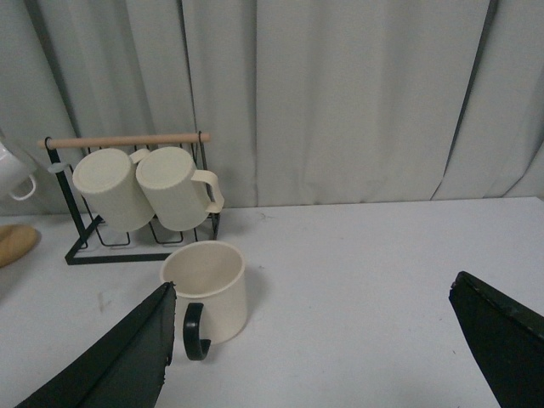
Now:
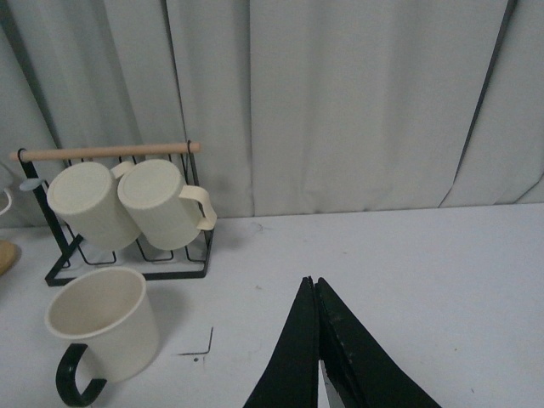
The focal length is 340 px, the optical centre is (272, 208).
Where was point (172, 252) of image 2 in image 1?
[181, 234]
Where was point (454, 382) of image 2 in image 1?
[438, 347]
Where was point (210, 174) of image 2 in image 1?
[217, 165]
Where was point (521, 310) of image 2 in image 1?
[502, 288]
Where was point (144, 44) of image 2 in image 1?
[162, 43]
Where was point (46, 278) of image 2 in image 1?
[66, 257]
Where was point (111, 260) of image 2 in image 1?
[125, 242]
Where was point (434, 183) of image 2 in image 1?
[426, 176]
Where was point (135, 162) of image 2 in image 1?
[150, 150]
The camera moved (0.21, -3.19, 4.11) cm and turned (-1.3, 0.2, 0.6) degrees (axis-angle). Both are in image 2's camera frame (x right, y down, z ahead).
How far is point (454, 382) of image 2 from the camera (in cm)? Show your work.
Match in image 1: (438, 347)
Lens distortion: small
With the camera's turn undone = (438, 347) rotated by (1.3, -0.2, -0.6) degrees = (436, 336)
Shift in y = 336 - 382 = -46 px
Pixels from centre = 336 - 208 = 128 px
Depth = (focal length * move down - pixels from centre * move ahead) / shift = (340 * (-3.19) - 128 * 4.11) / (-46) = (-1084.6 - 526.08) / (-46) = -1610.68 / (-46) = 35.0 cm
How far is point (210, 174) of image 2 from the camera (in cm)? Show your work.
Match in image 1: (217, 165)
Lens distortion: small
With the camera's turn undone = (217, 165) rotated by (1.3, -0.2, -0.6) degrees = (215, 158)
Shift in y = 158 - 174 = -16 px
Pixels from centre = 158 - 208 = -50 px
Depth = (focal length * move down - pixels from centre * move ahead) / shift = (340 * (-3.19) - (-50) * 4.11) / (-16) = (-1084.6 - (-205.5)) / (-16) = -879.1 / (-16) = 54.9 cm
